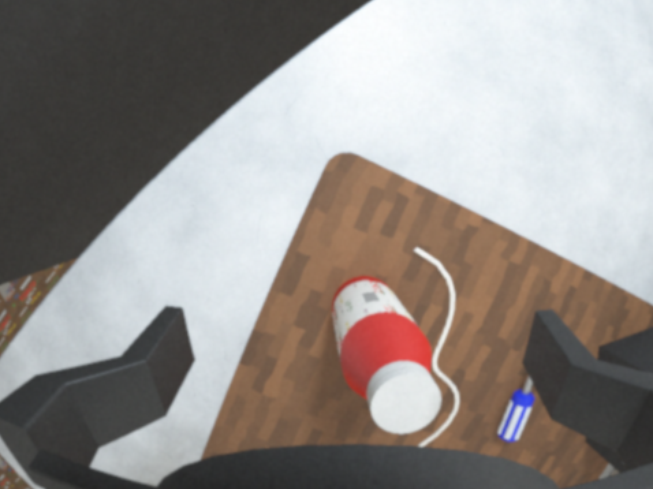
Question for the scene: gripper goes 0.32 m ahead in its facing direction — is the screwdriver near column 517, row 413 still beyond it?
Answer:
No.
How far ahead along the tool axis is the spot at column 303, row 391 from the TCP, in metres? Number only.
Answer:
0.143
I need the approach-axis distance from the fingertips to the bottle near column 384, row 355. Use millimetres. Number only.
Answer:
53
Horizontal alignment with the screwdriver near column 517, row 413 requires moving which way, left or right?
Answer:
right
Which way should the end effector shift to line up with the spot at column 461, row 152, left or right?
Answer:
right
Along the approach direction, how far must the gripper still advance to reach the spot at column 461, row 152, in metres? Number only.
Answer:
0.206
